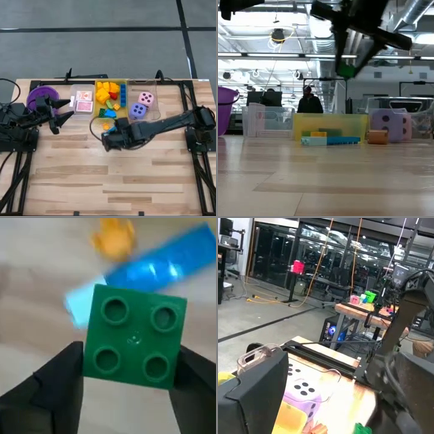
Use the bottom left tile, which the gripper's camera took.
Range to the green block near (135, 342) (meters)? 0.087 m
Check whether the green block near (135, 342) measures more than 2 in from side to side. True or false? false
